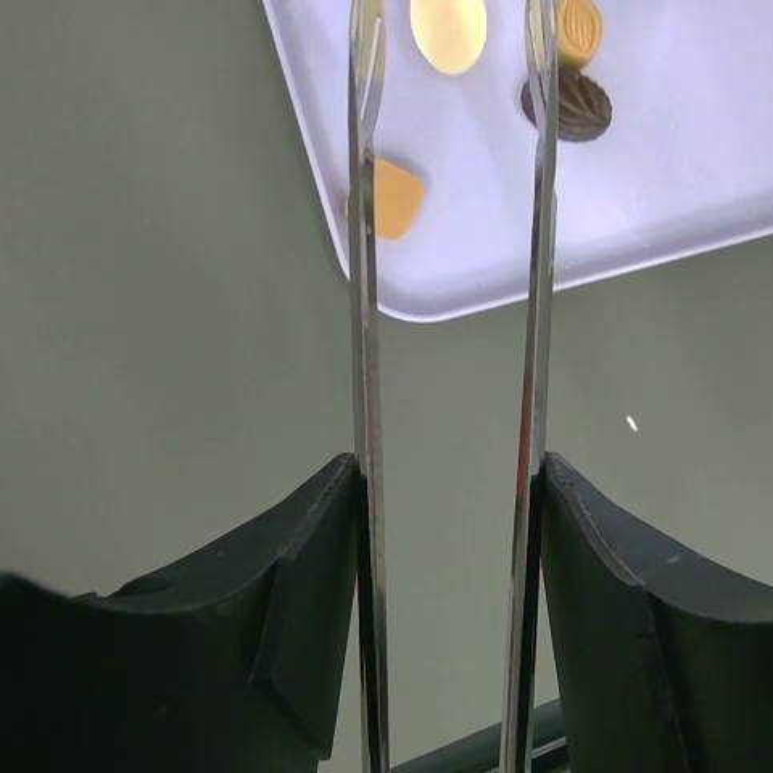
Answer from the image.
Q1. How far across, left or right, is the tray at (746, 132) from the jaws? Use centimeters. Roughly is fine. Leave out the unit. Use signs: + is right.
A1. 12

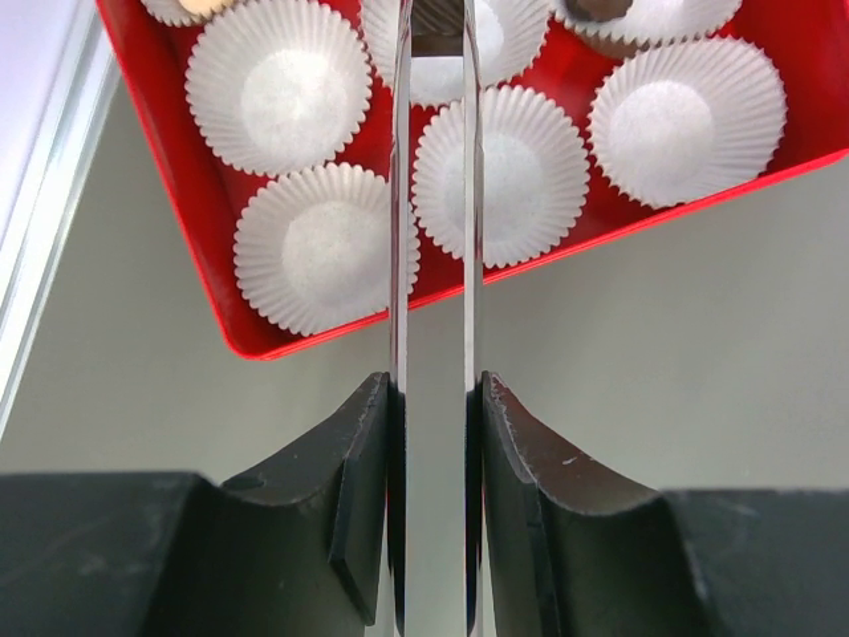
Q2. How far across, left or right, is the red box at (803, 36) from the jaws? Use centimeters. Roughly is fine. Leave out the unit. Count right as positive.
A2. 14

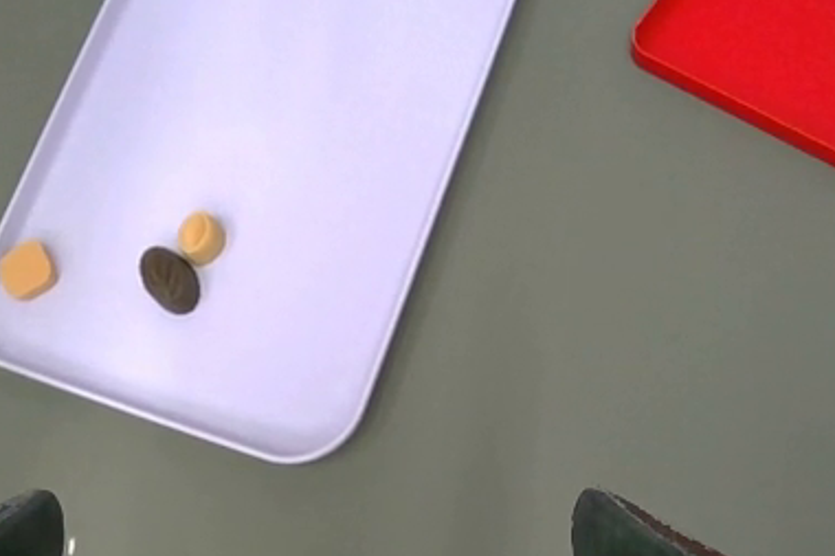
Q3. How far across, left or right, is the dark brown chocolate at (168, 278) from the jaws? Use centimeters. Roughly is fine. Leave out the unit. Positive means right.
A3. -8

